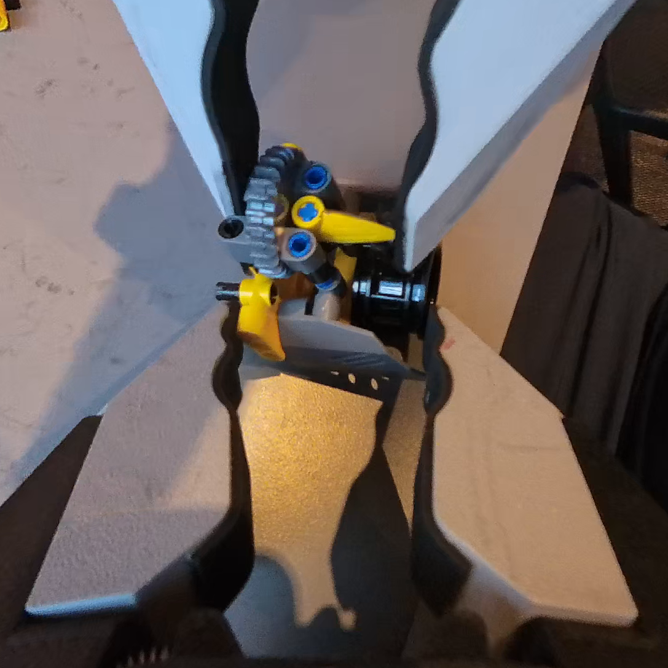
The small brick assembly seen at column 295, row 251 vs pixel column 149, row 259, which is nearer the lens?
small brick assembly seen at column 295, row 251

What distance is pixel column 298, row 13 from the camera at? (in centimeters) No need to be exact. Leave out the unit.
20

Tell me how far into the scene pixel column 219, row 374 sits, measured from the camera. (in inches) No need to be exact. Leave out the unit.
4

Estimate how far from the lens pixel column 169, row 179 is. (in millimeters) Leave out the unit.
164

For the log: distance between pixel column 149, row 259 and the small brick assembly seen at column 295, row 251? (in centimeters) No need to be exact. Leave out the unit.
6

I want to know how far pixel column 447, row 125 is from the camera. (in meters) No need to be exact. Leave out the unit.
0.08

